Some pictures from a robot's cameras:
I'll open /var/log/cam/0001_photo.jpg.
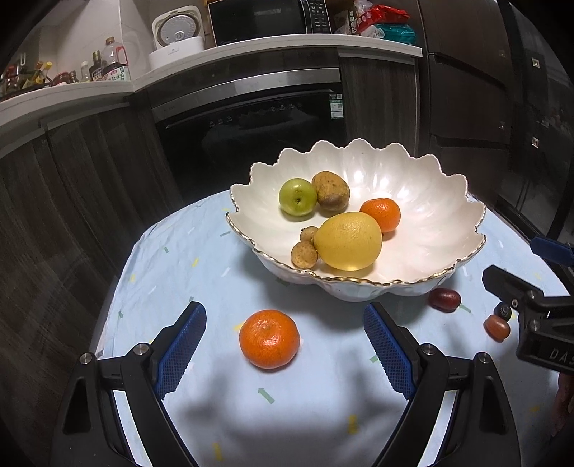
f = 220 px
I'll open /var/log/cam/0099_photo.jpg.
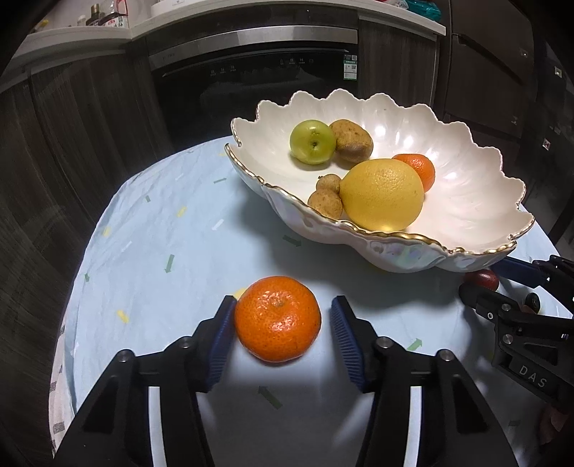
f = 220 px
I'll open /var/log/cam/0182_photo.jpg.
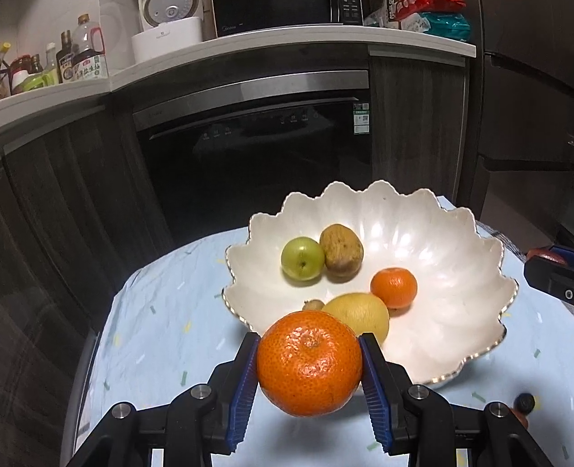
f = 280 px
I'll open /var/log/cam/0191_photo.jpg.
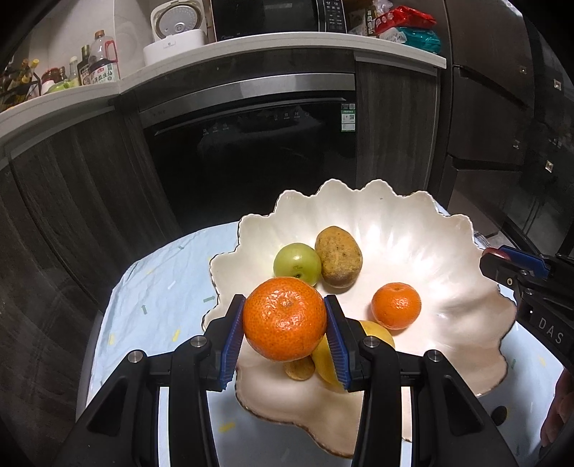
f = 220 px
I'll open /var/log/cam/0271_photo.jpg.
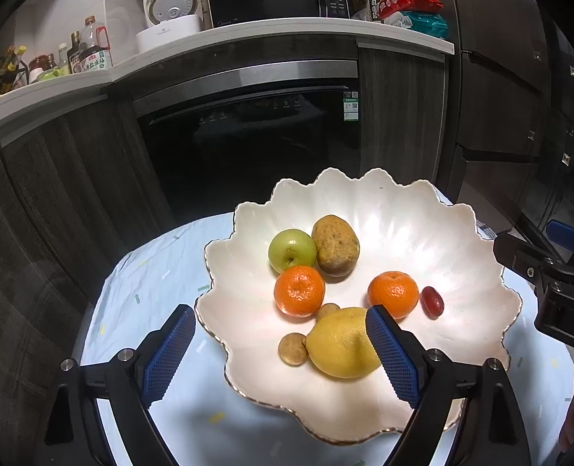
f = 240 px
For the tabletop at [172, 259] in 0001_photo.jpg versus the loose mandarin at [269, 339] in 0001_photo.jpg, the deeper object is the tabletop.
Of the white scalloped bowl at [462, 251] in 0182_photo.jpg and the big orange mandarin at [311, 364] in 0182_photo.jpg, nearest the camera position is the big orange mandarin.
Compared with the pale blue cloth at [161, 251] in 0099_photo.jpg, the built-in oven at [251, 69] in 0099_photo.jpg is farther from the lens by 28.8 centimeters.
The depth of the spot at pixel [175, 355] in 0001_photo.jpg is 7.1 centimeters.
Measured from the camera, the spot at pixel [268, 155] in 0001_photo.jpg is 67.0 centimeters away.
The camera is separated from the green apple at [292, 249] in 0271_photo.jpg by 21.8 centimeters.
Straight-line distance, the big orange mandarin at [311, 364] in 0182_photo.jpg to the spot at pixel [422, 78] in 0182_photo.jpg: 79.8 centimeters.
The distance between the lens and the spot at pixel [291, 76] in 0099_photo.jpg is 48.9 centimeters.
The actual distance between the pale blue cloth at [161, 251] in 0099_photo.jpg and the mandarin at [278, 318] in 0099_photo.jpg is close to 12.6 centimeters.
